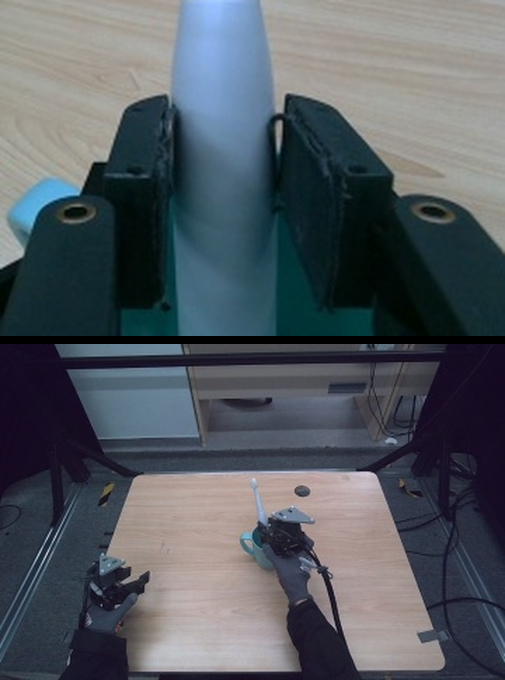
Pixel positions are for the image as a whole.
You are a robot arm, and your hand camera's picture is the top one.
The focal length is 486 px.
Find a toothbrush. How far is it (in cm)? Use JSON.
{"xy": [221, 39], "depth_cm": 9.3}
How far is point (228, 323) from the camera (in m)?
0.099
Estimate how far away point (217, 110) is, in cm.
9.4
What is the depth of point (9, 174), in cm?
25.8
